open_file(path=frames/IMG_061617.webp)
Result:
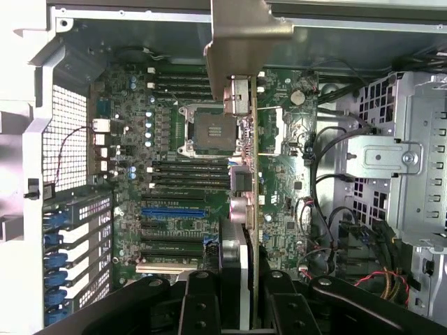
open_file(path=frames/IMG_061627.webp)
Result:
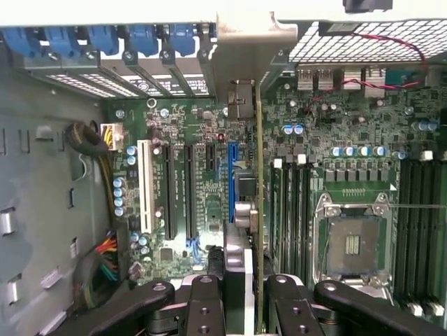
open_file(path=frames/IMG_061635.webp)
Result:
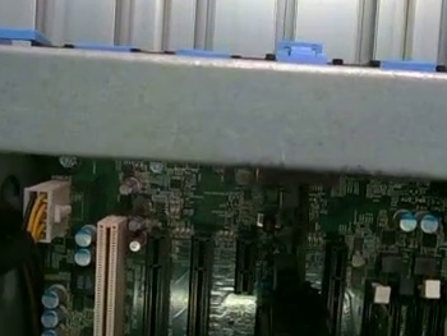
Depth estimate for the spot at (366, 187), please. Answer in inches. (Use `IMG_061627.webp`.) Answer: 10.3
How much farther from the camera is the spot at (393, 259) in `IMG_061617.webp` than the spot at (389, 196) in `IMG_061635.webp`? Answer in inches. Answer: 3.5
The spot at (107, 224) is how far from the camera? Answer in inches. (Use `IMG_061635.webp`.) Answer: 8.8
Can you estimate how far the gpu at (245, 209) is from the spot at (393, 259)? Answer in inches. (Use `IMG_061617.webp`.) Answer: 10.8
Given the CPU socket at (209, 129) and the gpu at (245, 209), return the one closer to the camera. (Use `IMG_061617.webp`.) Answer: gpu
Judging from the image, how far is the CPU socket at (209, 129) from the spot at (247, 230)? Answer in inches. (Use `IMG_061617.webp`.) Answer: 10.6
